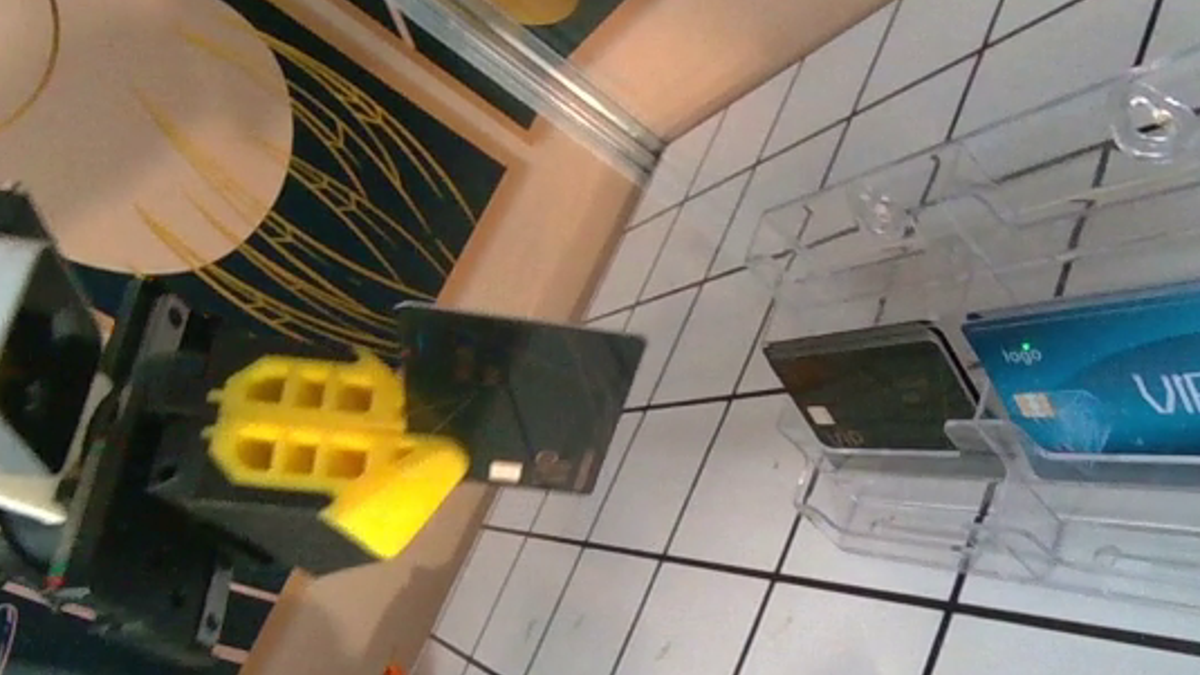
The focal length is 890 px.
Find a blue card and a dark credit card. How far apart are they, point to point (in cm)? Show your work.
Blue card: pixel (1156, 384), depth ≈ 21.7 cm
Dark credit card: pixel (521, 400), depth ≈ 21.1 cm
Gap across the image ≈ 15.6 cm
Depth gap = 21.7 - 21.1 = 0.6 cm
Total distance = √(gap across the image² + depth gap²) = √(15.6² + 0.6²) = 15.6 cm
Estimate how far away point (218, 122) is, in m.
0.745
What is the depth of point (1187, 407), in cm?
21.4
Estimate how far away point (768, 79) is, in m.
0.709
